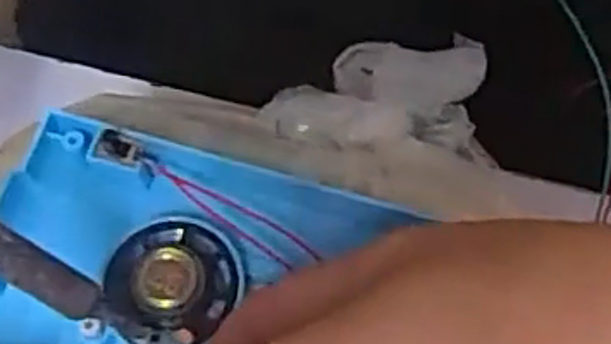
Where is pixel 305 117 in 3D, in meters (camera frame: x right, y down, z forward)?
(0.000, -0.013, 0.233)

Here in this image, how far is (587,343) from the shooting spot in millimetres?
132

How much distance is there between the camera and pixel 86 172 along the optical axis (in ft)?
0.745

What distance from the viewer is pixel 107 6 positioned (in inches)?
15.66

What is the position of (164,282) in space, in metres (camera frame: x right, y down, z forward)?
(-0.029, 0.023, 0.208)

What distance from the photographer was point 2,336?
0.694 feet

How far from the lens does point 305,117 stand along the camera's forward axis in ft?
0.764

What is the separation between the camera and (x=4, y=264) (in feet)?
0.601

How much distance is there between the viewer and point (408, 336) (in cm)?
13.1

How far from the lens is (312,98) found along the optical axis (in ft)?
0.774

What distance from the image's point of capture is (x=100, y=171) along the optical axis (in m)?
0.228

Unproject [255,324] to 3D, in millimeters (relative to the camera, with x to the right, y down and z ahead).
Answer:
(-9, 27, 177)
